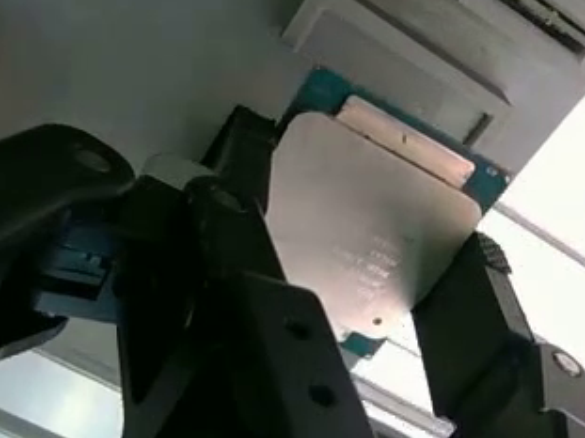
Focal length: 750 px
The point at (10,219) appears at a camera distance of 0.091 m.
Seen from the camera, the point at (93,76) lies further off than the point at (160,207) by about 0.074 m.
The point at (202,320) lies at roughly 0.096 m from the camera.
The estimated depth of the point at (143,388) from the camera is 0.105 m.
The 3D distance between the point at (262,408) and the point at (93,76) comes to 0.136 m.
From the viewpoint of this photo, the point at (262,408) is 0.076 m away.
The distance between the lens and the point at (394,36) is 0.174 m.
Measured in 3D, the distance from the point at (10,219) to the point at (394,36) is 0.109 m.
